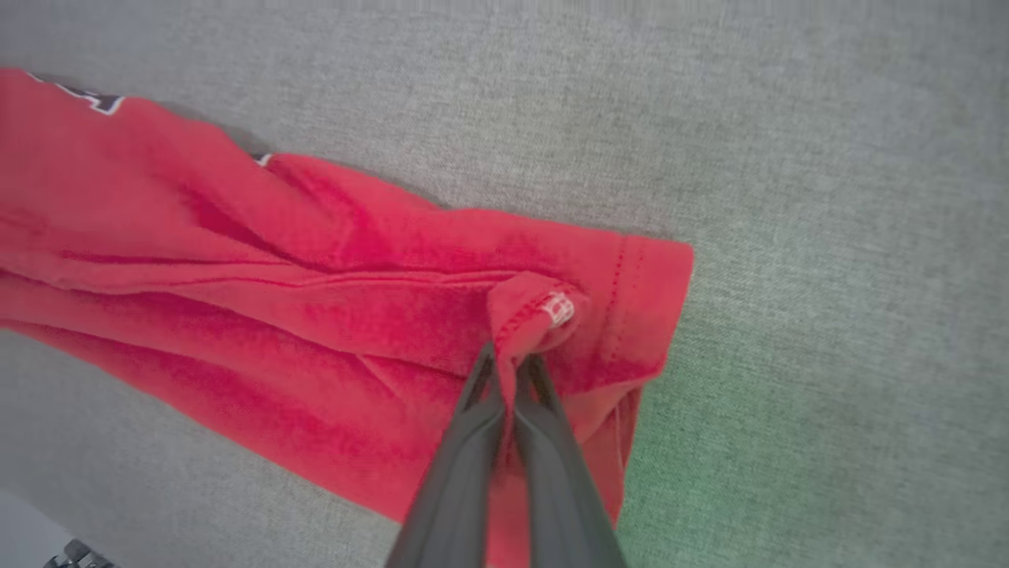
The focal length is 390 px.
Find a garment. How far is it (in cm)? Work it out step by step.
Position in the image: (264, 285)
Edges: (269, 458), (346, 168)
Size in the image = √((346 − 269)² + (458 − 168)²) = 300 px
Actual size ≈ 10.2 cm
Depth = focal length × actual size / size in the image = 390 × 10.2 / 300 = 13.3 cm
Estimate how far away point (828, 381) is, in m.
0.11
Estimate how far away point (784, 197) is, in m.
0.12
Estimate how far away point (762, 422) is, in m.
0.11
